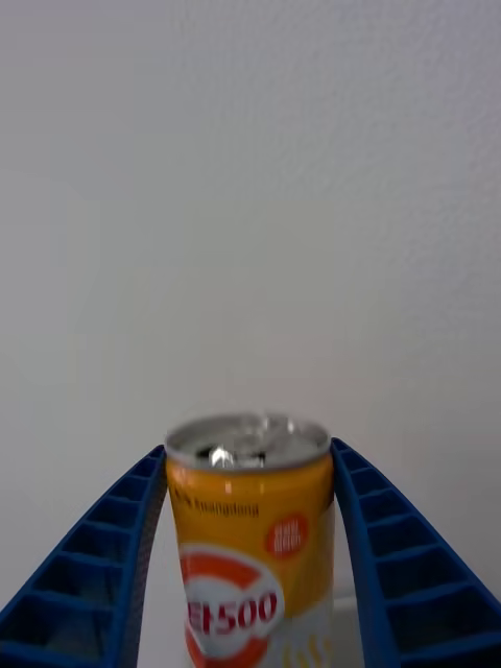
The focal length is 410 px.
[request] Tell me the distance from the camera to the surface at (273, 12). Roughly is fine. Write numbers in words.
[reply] Nineteen centimetres
